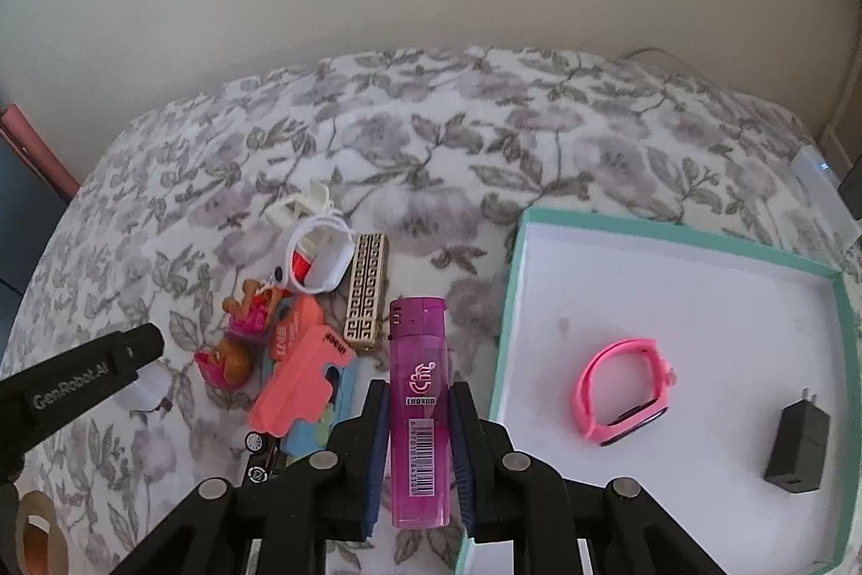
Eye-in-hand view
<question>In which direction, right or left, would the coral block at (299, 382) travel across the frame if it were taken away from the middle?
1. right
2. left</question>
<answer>2</answer>
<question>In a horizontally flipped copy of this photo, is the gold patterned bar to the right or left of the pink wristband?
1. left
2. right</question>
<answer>2</answer>
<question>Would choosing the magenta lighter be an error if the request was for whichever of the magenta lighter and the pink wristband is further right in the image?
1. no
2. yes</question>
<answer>2</answer>
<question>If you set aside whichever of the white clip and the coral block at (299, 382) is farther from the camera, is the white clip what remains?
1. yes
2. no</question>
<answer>2</answer>
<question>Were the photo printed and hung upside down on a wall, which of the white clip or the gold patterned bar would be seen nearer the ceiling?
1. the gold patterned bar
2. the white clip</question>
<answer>1</answer>
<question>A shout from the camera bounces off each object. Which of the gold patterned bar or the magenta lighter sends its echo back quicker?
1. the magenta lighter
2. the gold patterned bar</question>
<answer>1</answer>
